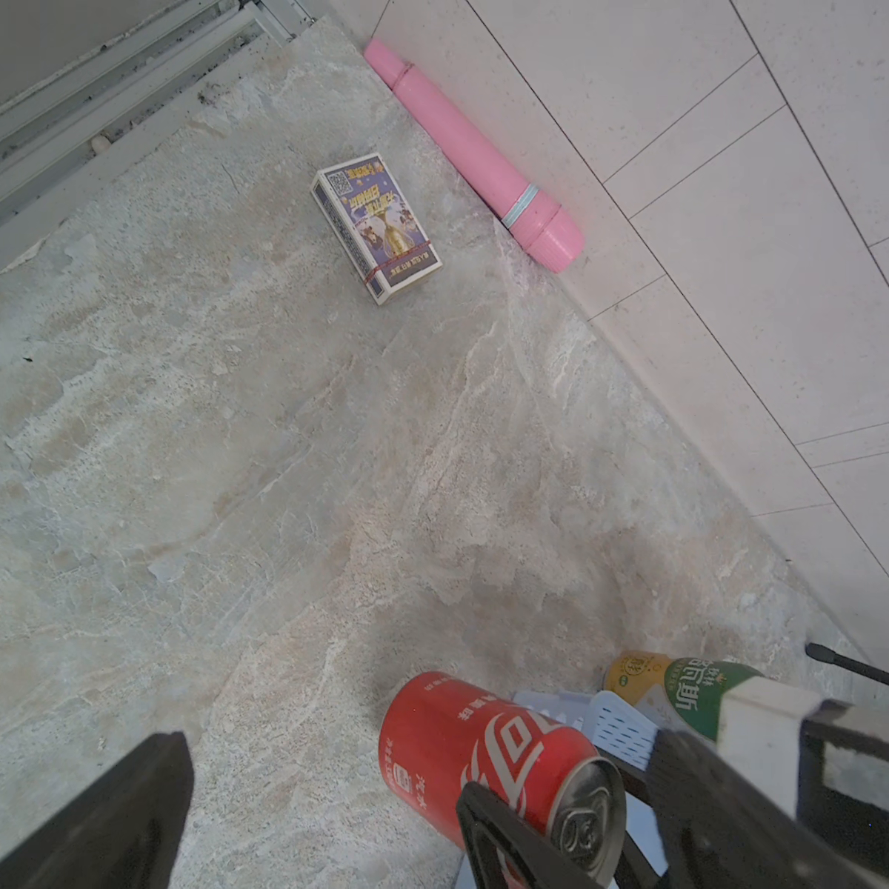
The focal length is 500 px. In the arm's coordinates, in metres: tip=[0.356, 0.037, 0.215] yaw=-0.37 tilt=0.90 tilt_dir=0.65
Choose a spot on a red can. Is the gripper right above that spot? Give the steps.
Red can: pixel (455, 736)
Spot straight below the gripper: (212, 661)
Error right in the picture ≈ 0.098 m
Error up in the picture ≈ -0.032 m
Picture right, in the arm's axes = (cos(yaw), sin(yaw)) = (cos(-0.37), sin(-0.37)) = (0.932, -0.362)
Picture up, in the arm's axes = (-sin(yaw), cos(yaw)) = (0.362, 0.932)
Move = error right × picture right + error up × picture up = 0.098 × (0.932, -0.362) + (-0.032) × (0.362, 0.932) = (0.080, -0.065) m
New position = tip + move = (0.356, 0.037) + (0.080, -0.065) = (0.436, -0.028) m
Length of the move = √(0.080² + (-0.065)²) = 0.103 m
Lined up (within 0.02 m)? 0.103 ≥ 0.02, so no
